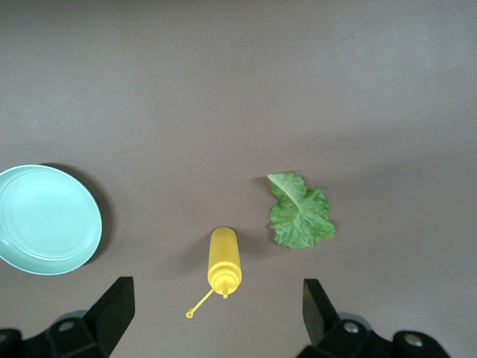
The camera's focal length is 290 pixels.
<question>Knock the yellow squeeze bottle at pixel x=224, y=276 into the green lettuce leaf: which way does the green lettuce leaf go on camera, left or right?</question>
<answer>Right.</answer>
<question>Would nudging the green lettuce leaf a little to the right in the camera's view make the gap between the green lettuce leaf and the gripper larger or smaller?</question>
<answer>Larger.</answer>
